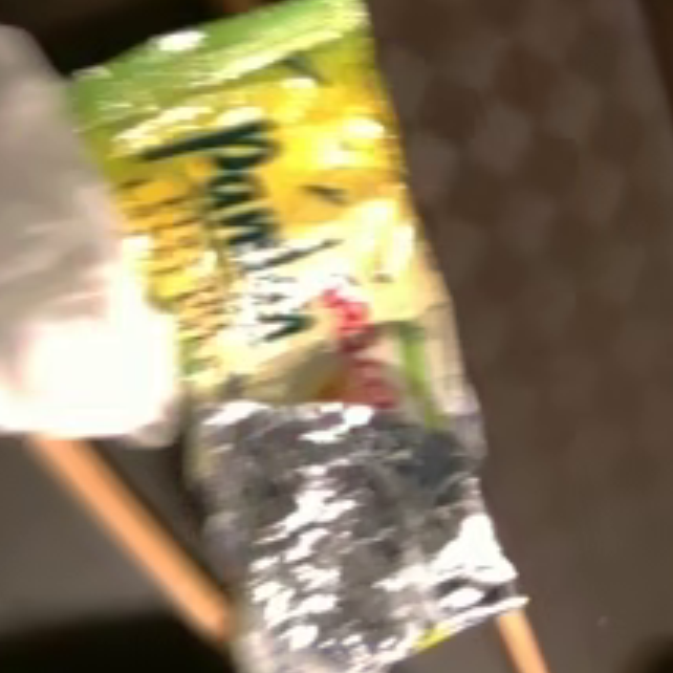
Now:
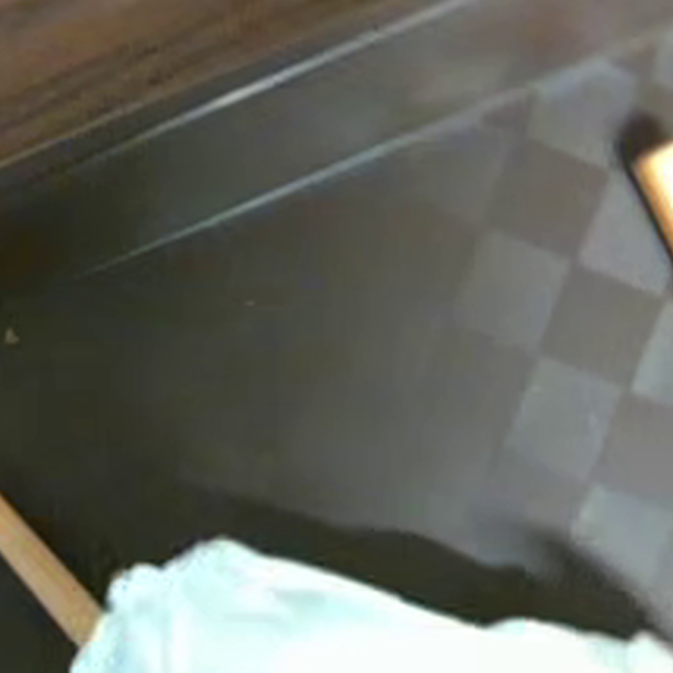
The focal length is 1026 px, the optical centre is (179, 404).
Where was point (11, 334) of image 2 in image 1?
out of view
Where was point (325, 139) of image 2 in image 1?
out of view
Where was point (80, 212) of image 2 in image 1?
out of view
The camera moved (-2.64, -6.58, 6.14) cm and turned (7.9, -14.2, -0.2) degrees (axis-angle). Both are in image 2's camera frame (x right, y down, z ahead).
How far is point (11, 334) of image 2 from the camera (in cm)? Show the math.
Match in image 1: out of view, so can't triangulate
Depth: about 13.4 cm
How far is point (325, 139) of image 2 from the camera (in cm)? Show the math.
Match in image 1: out of view, so can't triangulate
Depth: about 13.3 cm
